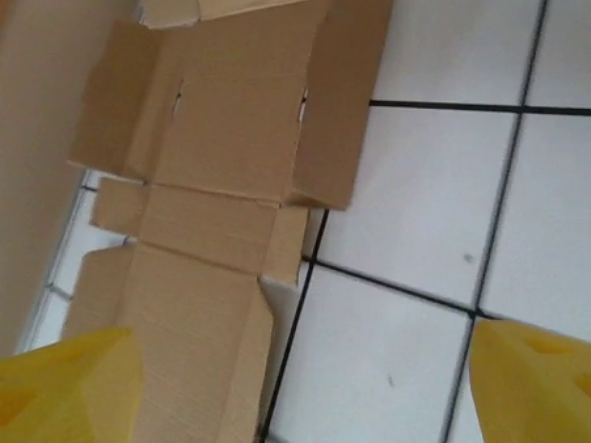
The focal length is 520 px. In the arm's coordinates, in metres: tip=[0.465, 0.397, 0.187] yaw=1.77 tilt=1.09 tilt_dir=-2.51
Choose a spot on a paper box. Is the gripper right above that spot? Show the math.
Paper box: pixel (232, 104)
Going straight down, the gripper lands at: (560, 389)
Error right in the image ≈ -0.183 m
Error up in the image ≈ 0.208 m
Image right, in the arm's axes = (cos(yaw), sin(yaw)) = (cos(1.77), sin(1.77)) = (-0.198, 0.980)
Image up, in the arm's axes = (-sin(yaw), cos(yaw)) = (-0.980, -0.198)
Move = error right × image right + error up × image up = -0.183 × (-0.198, 0.980) + 0.208 × (-0.980, -0.198) = (-0.168, -0.221) m
New position = tip + move = (0.465, 0.397) + (-0.168, -0.221) = (0.297, 0.176) m
Length of the move = √((-0.168)² + (-0.221)²) = 0.278 m
Lined up (within 0.02 m)? 0.278 ≥ 0.02, so no
